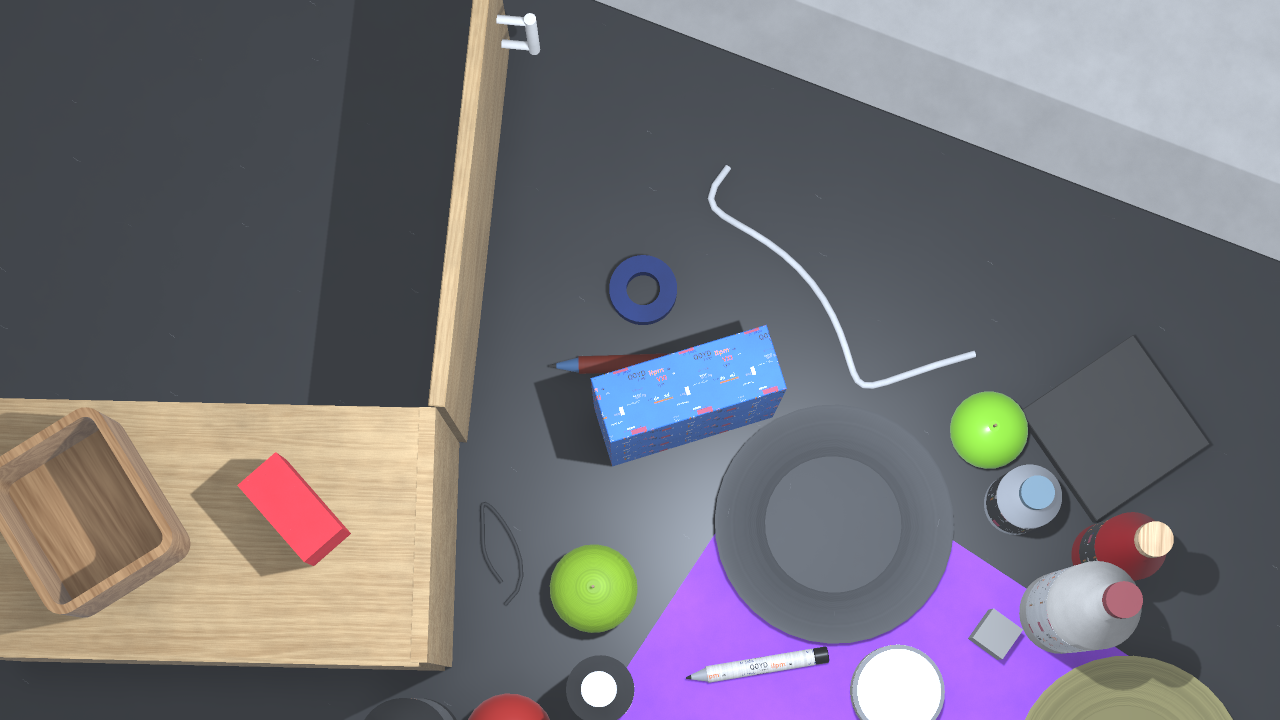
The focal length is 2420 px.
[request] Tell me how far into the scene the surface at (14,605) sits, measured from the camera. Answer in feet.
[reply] 6.5
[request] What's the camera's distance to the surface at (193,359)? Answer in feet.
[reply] 7.6
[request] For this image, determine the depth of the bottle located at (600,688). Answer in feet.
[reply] 6.7
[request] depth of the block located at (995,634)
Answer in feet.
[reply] 7.3
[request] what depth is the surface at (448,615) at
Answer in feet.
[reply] 7.2
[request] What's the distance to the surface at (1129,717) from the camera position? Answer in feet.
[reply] 7.4
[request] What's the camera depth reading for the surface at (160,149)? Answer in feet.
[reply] 7.6
